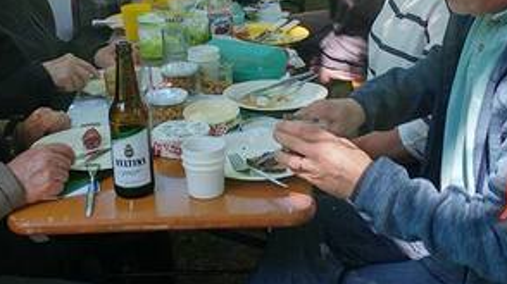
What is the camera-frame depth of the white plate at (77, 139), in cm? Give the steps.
Edge pixels: (38, 143), (110, 139)
Physical span parallel to the image plane ≈ 20.6 cm
Apparent span = √((110 - 38)² + (143 - 139)²) = 72 px
Focal length ≈ 810 px
Depth = focal length × physical span / apparent span = 810 × 20.6 / 72 = 231.8 cm
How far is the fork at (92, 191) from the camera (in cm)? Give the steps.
Edge pixels: (93, 164), (90, 218)
Physical span parallel to the image plane ≈ 13.6 cm
Apparent span = √((93 - 90)² + (218 - 164)²) = 54 px
Depth = focal length × physical span / apparent span = 810 × 13.6 / 54 = 204.0 cm
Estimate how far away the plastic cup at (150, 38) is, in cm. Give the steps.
Edge pixels: (151, 12), (149, 63)
Physical span parallel to the image plane ≈ 18.7 cm
Apparent span = √((151 - 149)² + (63 - 12)²) = 51 px
Depth = focal length × physical span / apparent span = 810 × 18.7 / 51 = 297.0 cm
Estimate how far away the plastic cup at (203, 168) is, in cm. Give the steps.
Edge pixels: (203, 135), (203, 201)
Physical span parallel to the image plane ≈ 16.2 cm
Apparent span = 201 - 135 = 66 px
Depth = focal length × physical span / apparent span = 810 × 16.2 / 66 = 198.8 cm
